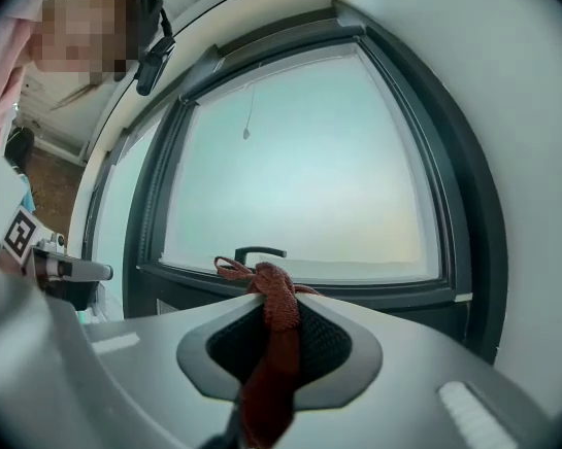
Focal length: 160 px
Is the separation between the surface at (342, 222) and the camera under 440 mm? Answer: Yes.
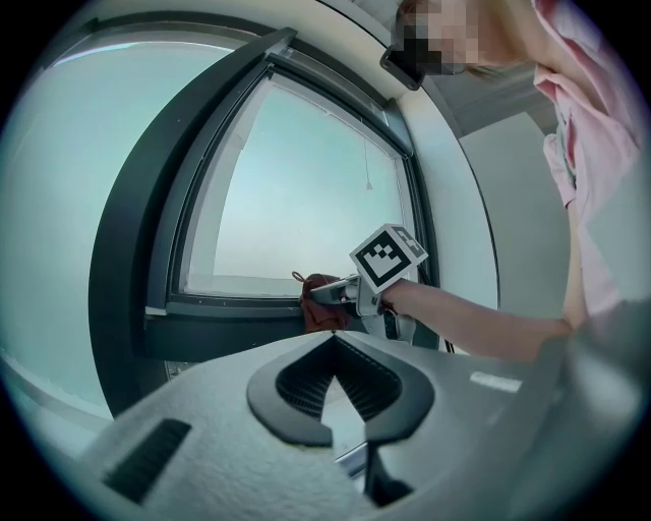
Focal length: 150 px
Is the separation between the surface at (312, 201) and the camera under 300 mm? Answer: No.
